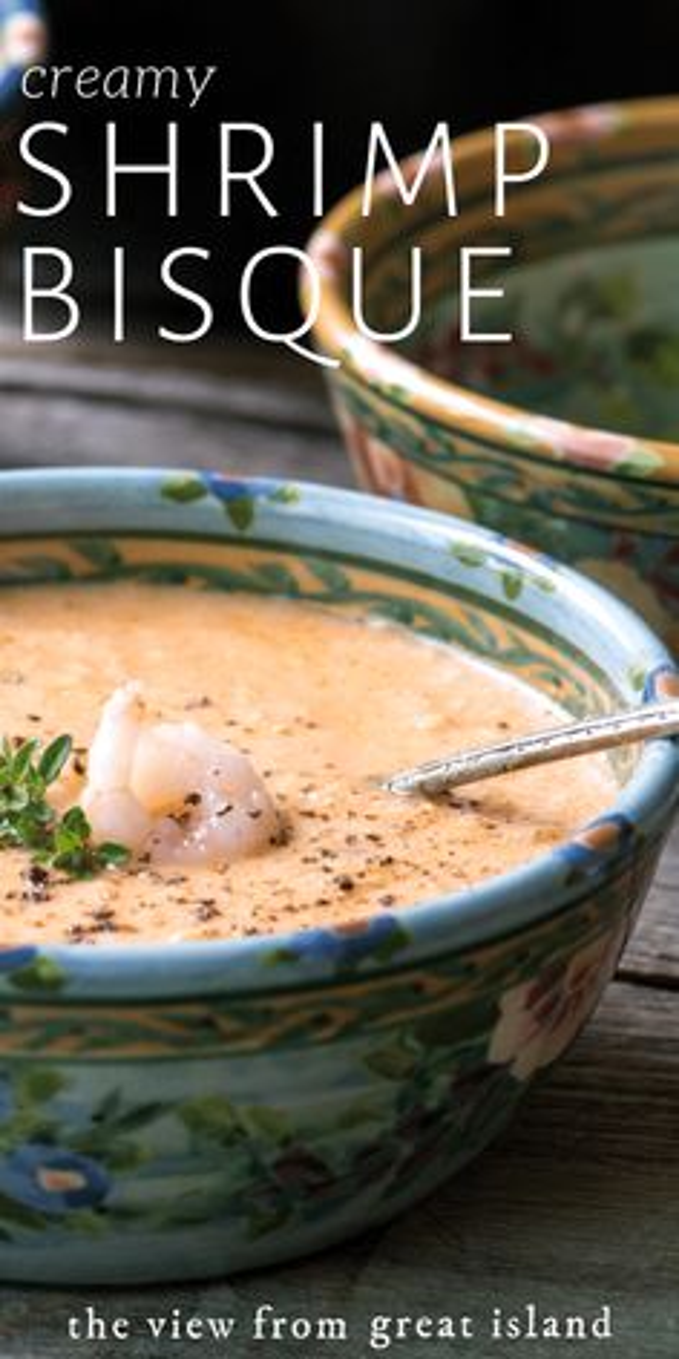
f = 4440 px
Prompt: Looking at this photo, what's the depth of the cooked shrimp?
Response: approximately 79.3 cm

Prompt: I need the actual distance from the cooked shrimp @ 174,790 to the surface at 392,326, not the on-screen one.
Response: approximately 27.5 cm

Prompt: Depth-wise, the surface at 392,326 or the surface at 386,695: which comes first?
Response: the surface at 386,695

